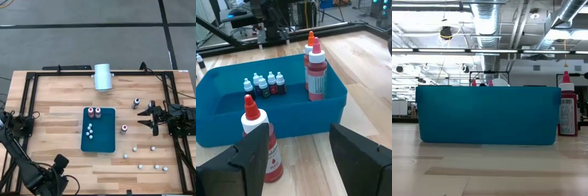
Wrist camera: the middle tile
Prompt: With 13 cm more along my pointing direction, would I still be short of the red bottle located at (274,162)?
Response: No.

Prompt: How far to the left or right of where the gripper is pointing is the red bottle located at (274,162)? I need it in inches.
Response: Left by 0.7 in.

